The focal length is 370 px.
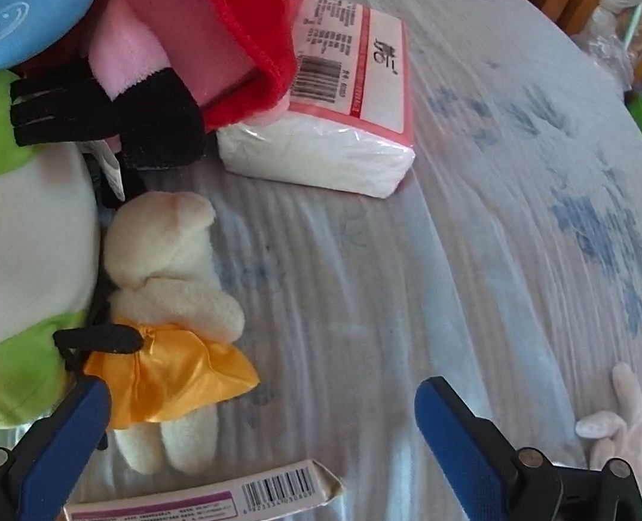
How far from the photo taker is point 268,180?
0.180m

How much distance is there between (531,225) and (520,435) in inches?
4.77

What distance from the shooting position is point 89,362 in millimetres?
108

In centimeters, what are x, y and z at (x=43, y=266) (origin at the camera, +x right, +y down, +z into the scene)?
(-8.4, 0.1, 9.0)

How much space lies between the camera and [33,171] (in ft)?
0.269

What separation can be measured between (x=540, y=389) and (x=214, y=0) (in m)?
0.216

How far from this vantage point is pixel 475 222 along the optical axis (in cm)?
19.2

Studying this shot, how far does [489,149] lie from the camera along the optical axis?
22.0 cm

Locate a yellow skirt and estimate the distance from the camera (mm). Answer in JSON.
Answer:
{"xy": [169, 374], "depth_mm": 110}

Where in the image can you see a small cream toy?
(621, 419)

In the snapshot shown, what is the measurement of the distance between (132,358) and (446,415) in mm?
100

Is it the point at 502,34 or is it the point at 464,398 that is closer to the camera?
the point at 464,398

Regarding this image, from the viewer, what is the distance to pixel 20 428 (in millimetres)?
112

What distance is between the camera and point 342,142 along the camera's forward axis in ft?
0.486

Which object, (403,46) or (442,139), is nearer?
(403,46)

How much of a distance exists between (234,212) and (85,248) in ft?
0.250

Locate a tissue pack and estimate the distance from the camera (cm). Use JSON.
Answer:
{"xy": [331, 103], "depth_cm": 14.2}

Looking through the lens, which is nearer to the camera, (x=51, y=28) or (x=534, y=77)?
(x=51, y=28)

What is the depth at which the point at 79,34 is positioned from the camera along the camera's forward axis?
0.264 feet

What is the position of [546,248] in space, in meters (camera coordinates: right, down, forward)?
(0.140, -0.008, 0.198)

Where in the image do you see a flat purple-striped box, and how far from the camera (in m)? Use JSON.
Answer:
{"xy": [205, 512], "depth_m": 0.100}
